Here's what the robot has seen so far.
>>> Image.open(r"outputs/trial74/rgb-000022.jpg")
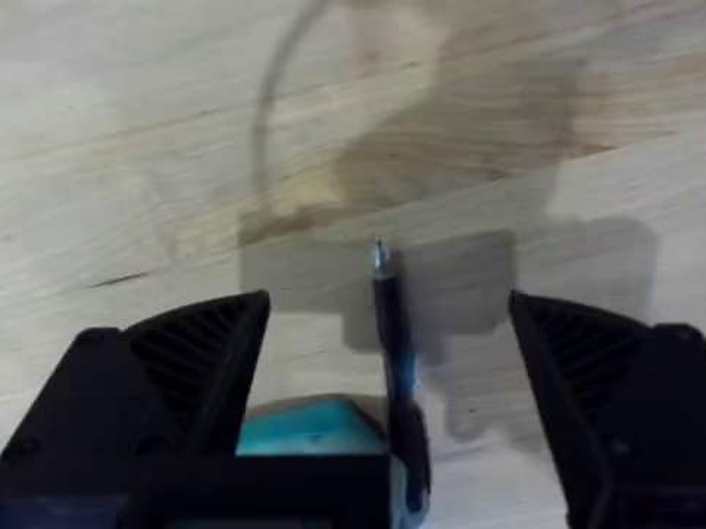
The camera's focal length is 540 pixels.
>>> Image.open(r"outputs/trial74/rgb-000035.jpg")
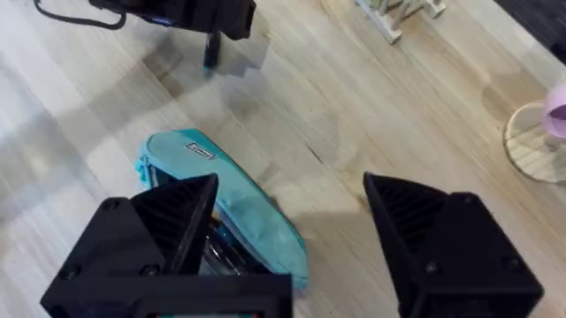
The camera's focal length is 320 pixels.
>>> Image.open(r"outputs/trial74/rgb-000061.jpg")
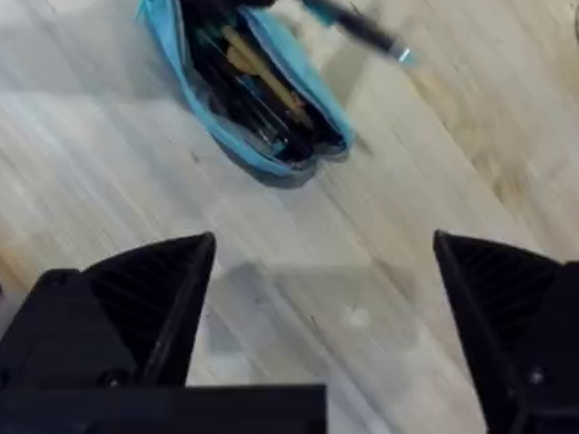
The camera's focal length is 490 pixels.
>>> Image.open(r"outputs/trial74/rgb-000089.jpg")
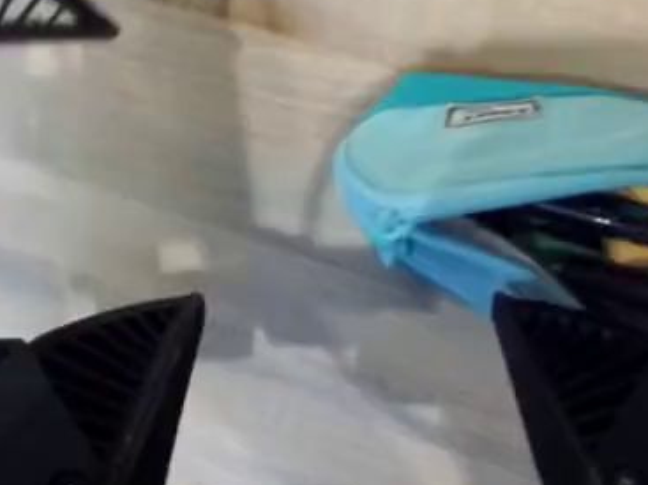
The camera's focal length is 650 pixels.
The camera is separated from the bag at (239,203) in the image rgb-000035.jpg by 318 millimetres.
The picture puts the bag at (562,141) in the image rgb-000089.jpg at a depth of 203 millimetres.
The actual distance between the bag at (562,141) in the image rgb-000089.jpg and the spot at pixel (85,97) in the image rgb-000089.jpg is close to 223 millimetres.
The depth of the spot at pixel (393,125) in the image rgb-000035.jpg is 405 millimetres.
